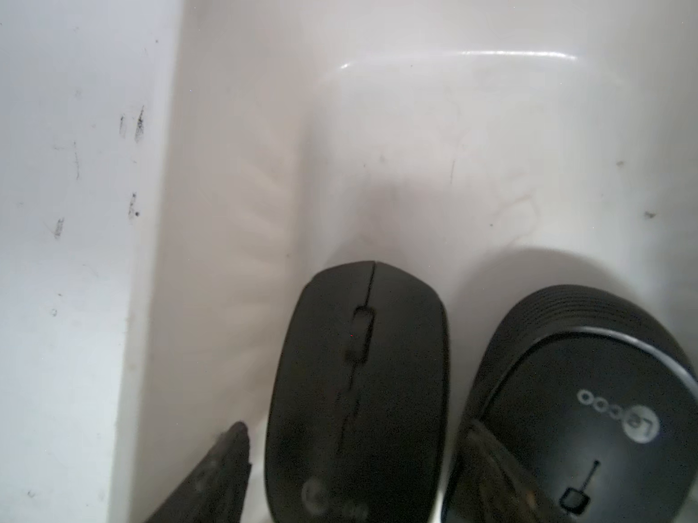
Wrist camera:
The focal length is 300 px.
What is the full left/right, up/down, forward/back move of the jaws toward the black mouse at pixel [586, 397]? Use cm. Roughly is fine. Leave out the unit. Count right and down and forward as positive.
7, -2, 0
